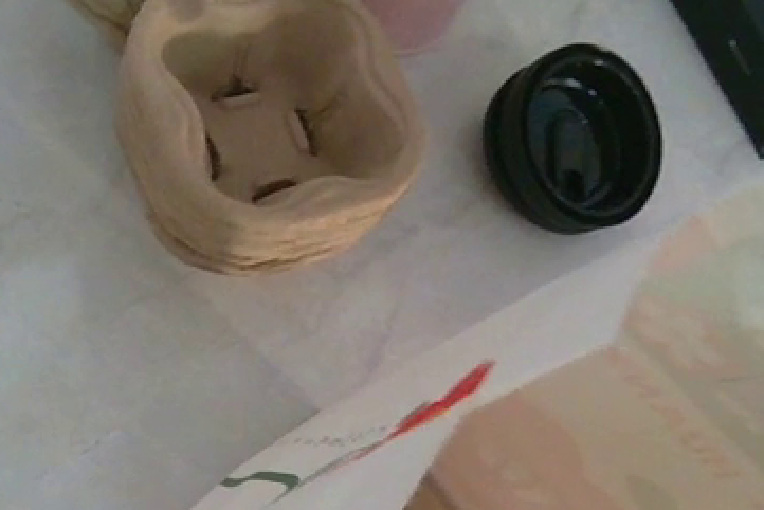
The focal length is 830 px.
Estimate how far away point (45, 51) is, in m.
0.38
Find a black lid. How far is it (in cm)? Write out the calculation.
Location: (572, 125)
Edges: (535, 65), (616, 226)
Apparent size = √((616 - 535)² + (226 - 65)²) = 180 px
Physical size ≈ 8.7 cm
Depth = focal length · physical size / apparent size = 830 · 8.7 / 180 = 40.1 cm
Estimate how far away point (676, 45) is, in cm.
50.1
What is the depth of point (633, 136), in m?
0.42
